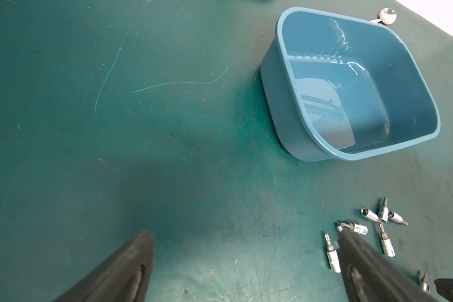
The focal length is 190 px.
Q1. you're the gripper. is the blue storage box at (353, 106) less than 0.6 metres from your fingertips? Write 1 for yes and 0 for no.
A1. 1

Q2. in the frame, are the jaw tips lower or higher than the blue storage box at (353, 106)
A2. lower

